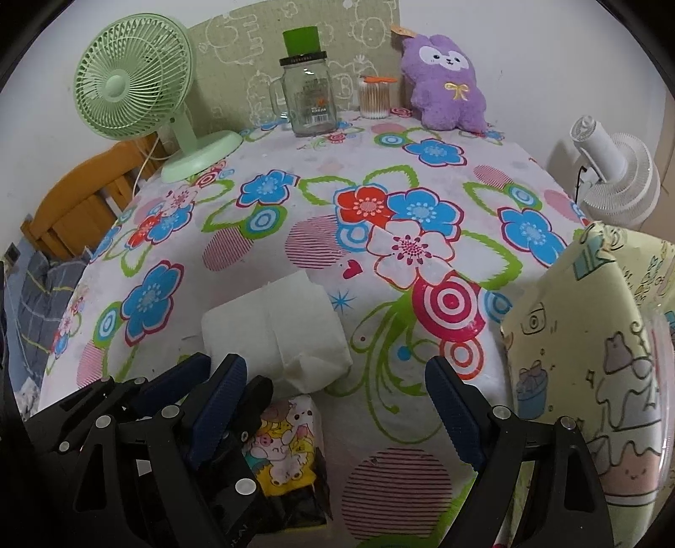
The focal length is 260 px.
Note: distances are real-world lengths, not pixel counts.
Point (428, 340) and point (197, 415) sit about 13 centimeters from each other.
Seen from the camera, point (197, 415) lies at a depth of 7 centimeters.
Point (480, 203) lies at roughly 22 centimeters from the camera.
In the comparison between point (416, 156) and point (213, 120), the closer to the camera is point (416, 156).
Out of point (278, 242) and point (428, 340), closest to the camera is point (428, 340).
